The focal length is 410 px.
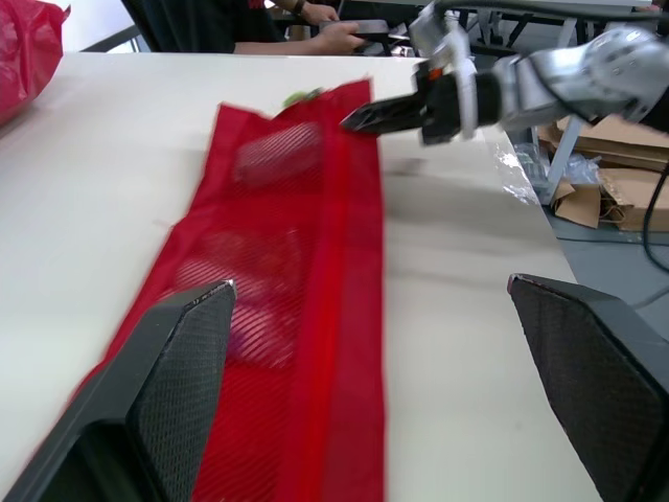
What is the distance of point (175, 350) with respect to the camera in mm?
68

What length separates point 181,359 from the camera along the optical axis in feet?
0.23

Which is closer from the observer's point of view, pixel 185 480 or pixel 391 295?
pixel 185 480

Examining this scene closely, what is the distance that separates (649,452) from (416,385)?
184 millimetres

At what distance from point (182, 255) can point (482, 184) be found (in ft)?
0.90

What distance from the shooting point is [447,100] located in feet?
1.06

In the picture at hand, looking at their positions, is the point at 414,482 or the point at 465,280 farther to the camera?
the point at 465,280

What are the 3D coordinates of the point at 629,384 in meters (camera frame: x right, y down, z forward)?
(0.044, 0.020, 0.061)

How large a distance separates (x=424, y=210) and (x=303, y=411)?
0.21 metres

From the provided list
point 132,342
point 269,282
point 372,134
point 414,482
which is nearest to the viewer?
point 132,342

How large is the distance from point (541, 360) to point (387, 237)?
0.800 feet

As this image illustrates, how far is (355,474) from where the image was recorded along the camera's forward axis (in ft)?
0.65

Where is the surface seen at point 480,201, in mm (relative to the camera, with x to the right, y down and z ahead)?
(129, -47, 370)

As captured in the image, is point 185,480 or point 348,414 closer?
point 185,480

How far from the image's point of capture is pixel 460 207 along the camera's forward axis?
14.26 inches

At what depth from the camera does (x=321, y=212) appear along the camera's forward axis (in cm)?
32.2

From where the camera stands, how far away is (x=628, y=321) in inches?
2.68

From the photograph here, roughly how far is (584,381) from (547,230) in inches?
11.99

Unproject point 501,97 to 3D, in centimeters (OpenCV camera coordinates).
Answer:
(13.1, -12.4, 32.5)

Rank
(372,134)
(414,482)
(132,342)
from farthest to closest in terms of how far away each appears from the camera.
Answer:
1. (372,134)
2. (414,482)
3. (132,342)

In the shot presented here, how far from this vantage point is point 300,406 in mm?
218

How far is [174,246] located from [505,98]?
283mm

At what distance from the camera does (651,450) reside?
0.191ft
